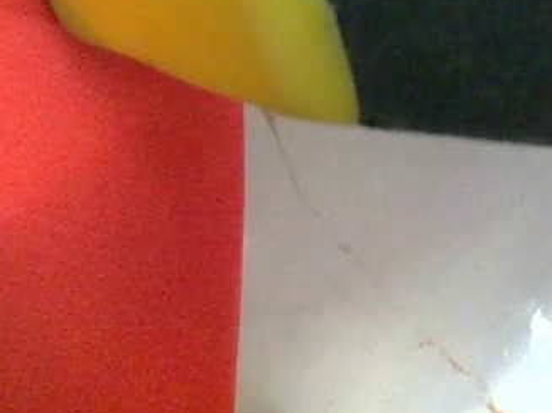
the spot at x=485, y=238 depth estimate (mm)	115
the spot at x=63, y=319 depth from viewpoint (mm)	73
the spot at x=220, y=177 distance to camera (mm)	83
the spot at x=277, y=123 depth estimate (mm)	88
the spot at x=321, y=130 vs the spot at x=29, y=364 nearer camera	spot at x=29, y=364
distance from camera to the spot at x=78, y=386 (mm)	74
